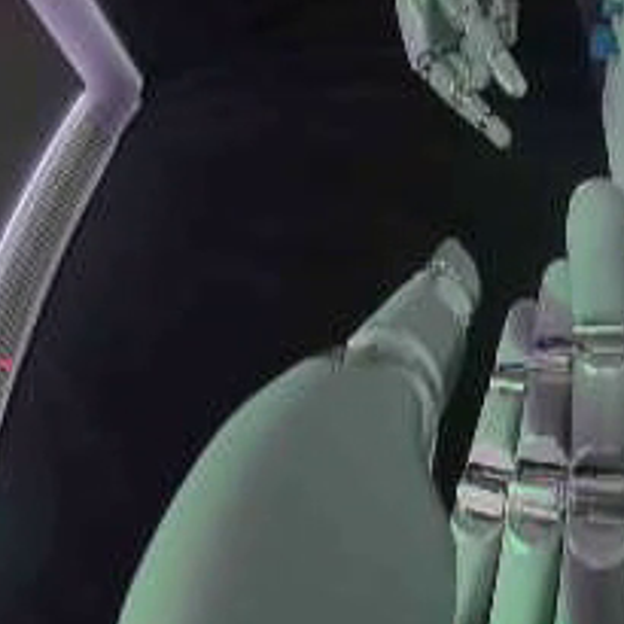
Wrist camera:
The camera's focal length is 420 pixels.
In this picture, how far from the camera is the spot at pixel (305,108), in metres? Round it.
around 1.0 m
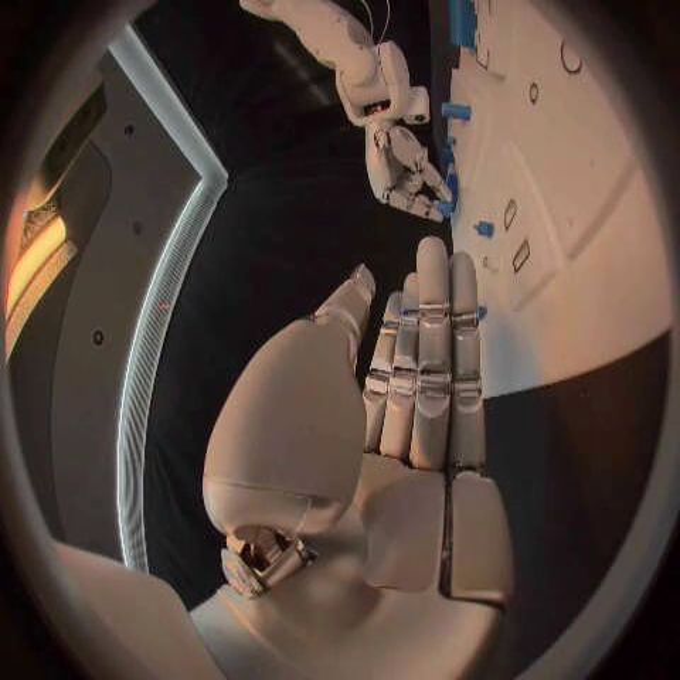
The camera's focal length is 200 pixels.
In this picture, how far from the camera is the spot at pixel (335,255), in metres? Round it.
around 0.7 m
